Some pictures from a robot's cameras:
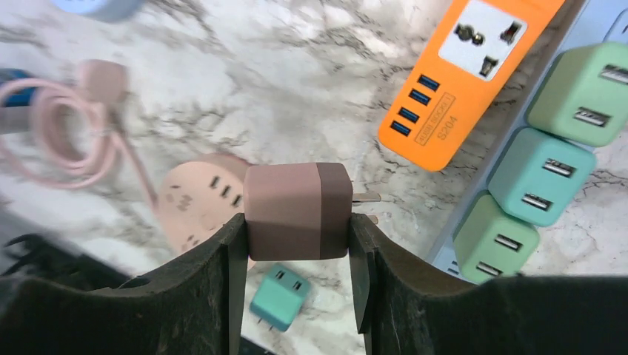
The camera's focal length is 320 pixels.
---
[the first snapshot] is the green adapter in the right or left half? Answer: right
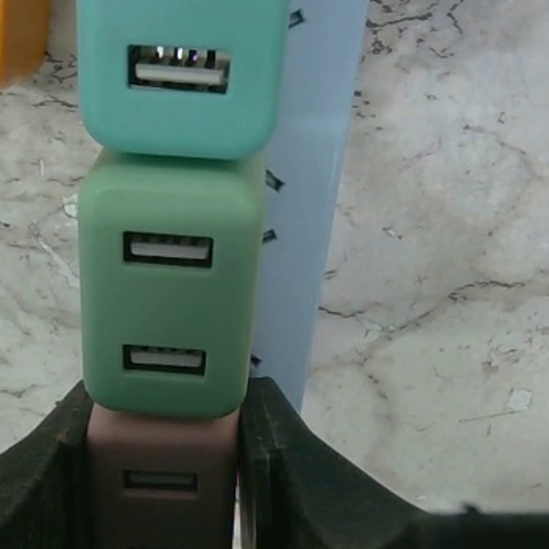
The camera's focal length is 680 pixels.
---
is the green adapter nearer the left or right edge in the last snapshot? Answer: left
